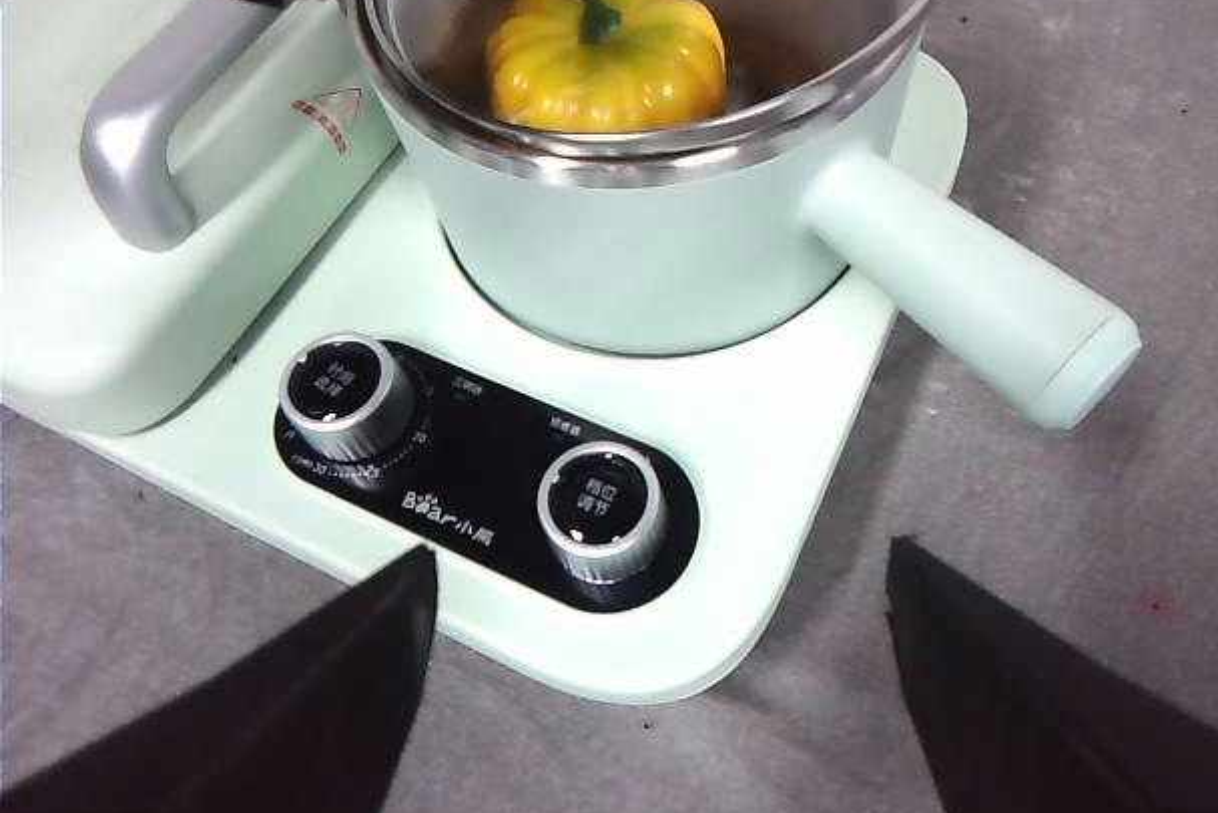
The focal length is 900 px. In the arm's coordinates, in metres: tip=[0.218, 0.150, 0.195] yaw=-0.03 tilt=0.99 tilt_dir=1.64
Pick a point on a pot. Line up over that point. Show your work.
Pot: pixel (685, 237)
Going straight down, the gripper lands at: (741, 797)
Gap right in the image ≈ -0.002 m
Gap up in the image ≈ 0.110 m
Image right, in the arm's axes = (cos(yaw), sin(yaw)) = (cos(-0.03), sin(-0.03)) = (1.000, -0.030)
Image up, in the arm's axes = (-sin(yaw), cos(yaw)) = (0.030, 1.000)
Move = gap right × image right + gap up × image up = -0.002 × (1.000, -0.030) + 0.110 × (0.030, 1.000) = (0.001, 0.110) m
Goal = tip + move = (0.218, 0.150) + (0.001, 0.110) = (0.219, 0.260) m
Length of the move = √(0.001² + 0.110²) = 0.110 m
Lined up before moving (within 0.02 m)? 0.110 ≥ 0.02, so no
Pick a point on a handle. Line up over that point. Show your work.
Handle: pixel (1036, 336)
Going straight down, the gripper lands at: (741, 797)
Gap right in the image ≈ 0.075 m
Gap up in the image ≈ 0.072 m
Image right, in the arm's axes = (cos(yaw), sin(yaw)) = (cos(-0.03), sin(-0.03)) = (1.000, -0.030)
Image up, in the arm's axes = (-sin(yaw), cos(yaw)) = (0.030, 1.000)
Move = gap right × image right + gap up × image up = 0.075 × (1.000, -0.030) + 0.072 × (0.030, 1.000) = (0.077, 0.070) m
Goal = tip + move = (0.218, 0.150) + (0.077, 0.070) = (0.295, 0.220) m
Length of the move = √(0.077² + 0.070²) = 0.104 m
Lined up before moving (within 0.02 m)? 0.104 ≥ 0.02, so no
